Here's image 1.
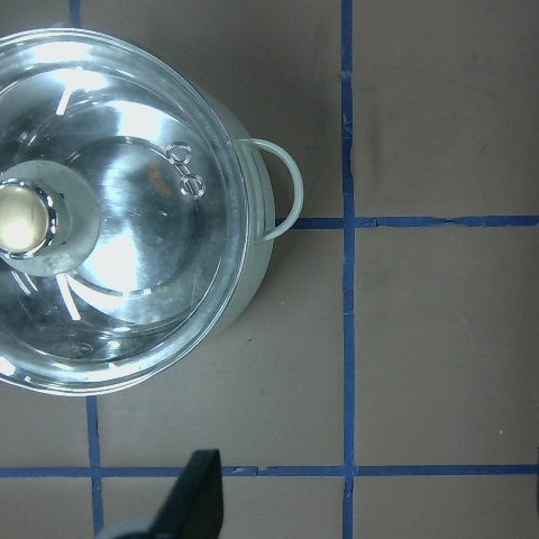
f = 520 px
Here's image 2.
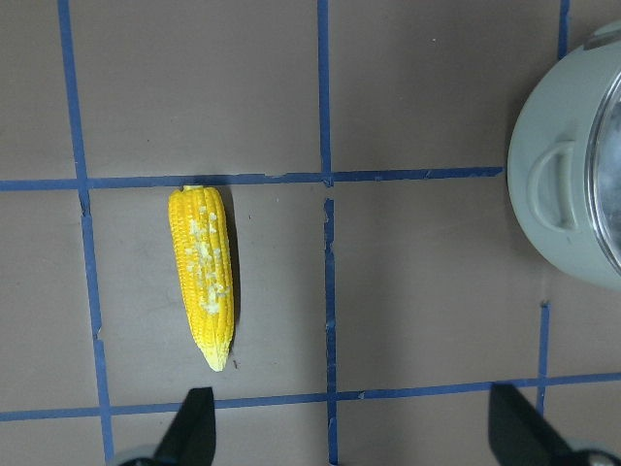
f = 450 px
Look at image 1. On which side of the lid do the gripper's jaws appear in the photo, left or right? right
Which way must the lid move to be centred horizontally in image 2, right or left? left
